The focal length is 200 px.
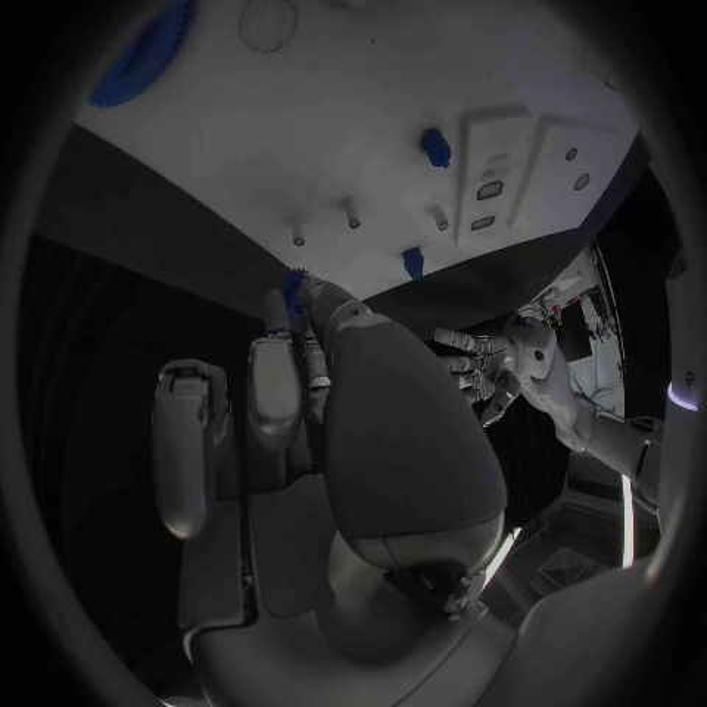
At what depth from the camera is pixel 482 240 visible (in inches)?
7.47

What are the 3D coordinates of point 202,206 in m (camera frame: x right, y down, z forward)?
(-0.102, -0.081, 0.100)

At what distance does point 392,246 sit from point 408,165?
8.1 cm

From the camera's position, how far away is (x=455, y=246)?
19.9 centimetres

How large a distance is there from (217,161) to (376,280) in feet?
0.659

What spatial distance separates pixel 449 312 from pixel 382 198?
0.350m

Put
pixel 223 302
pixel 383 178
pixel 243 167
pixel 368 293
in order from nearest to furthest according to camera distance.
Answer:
pixel 243 167 < pixel 383 178 < pixel 223 302 < pixel 368 293

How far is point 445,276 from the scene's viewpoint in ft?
0.865

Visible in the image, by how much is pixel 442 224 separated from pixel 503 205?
0.070 m

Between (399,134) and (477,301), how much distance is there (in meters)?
0.385

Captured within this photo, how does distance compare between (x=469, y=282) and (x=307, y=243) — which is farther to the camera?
(x=469, y=282)

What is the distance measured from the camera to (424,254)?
0.682ft

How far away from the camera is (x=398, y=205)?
0.142 metres

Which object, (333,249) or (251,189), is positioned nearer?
(251,189)

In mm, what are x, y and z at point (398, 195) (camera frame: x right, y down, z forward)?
(39, -98, 133)

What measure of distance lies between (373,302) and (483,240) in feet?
0.570

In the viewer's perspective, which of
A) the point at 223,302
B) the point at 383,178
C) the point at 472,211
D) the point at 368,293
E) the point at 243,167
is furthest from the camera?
the point at 368,293

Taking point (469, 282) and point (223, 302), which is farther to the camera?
point (469, 282)

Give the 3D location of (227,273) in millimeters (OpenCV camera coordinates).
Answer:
(-123, -64, 172)

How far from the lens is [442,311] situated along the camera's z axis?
0.394 m

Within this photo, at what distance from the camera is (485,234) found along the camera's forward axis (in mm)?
170

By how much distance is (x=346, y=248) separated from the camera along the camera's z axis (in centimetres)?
18.1

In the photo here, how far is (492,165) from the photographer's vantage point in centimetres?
9.8
